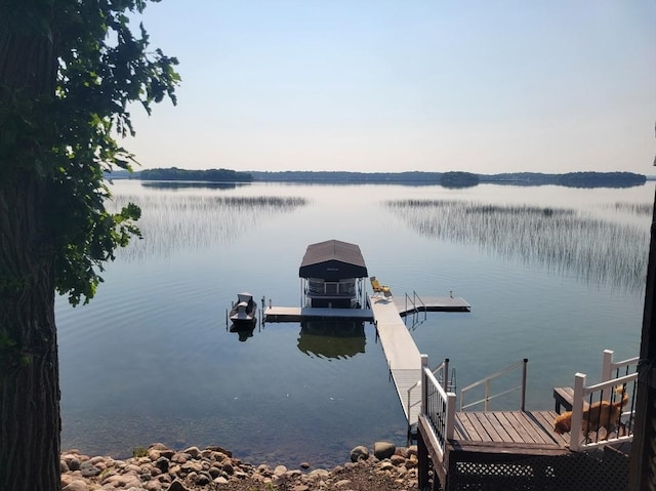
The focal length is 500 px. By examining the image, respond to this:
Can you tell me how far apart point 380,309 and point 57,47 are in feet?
67.6

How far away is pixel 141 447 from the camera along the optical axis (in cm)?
1284

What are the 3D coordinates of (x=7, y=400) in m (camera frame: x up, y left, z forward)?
(-1.70, 3.52, 5.48)

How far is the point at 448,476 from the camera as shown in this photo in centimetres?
727

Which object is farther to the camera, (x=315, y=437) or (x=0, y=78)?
(x=315, y=437)

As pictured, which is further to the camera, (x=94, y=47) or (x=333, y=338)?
(x=333, y=338)

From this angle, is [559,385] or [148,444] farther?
[559,385]

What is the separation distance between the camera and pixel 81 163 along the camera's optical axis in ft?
19.1

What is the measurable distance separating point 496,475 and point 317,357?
43.0 ft

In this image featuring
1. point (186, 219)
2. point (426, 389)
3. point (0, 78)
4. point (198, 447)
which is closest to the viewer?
point (0, 78)

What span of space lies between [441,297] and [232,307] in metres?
11.3

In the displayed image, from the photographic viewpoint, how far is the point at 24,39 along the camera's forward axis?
5.29 m

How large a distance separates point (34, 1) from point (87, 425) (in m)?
12.8

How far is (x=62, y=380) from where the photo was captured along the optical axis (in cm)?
1711

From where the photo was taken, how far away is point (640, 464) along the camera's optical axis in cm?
404

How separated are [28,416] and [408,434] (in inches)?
405

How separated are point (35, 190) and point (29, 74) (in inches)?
48.5

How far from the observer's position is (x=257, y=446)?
1325 cm

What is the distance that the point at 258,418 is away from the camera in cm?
1474

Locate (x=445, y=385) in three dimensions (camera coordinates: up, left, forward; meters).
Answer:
(-2.75, -2.29, 9.75)

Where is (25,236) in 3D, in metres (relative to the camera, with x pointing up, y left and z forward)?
(0.10, 3.25, 5.35)

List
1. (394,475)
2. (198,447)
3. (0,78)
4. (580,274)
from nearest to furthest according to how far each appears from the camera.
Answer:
1. (0,78)
2. (394,475)
3. (198,447)
4. (580,274)

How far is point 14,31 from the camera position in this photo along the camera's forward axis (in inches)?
195
